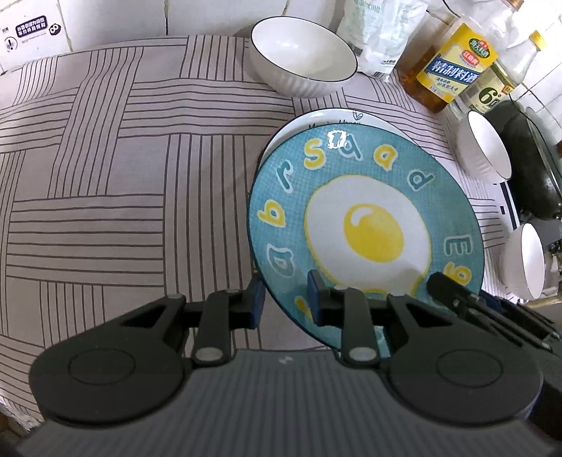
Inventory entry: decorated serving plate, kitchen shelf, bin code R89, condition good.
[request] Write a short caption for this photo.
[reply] A robot gripper reaches for a blue plate painted with a fried egg on a kitchen counter.
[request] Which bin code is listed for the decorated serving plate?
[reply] R89
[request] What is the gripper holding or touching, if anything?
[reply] The edge of a blue plate
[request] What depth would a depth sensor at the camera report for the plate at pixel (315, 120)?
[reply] Close to 20.6 centimetres.
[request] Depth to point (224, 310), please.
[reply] 8.3 centimetres from the camera.
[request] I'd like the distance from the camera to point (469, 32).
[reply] I'd say 21.1 centimetres.
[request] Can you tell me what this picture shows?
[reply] A black gripper is at the edge of a colourful plate on a striped grey surface, with white bowls or cups and bottles around it.
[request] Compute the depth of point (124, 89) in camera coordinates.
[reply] Estimated at 22.4 centimetres.
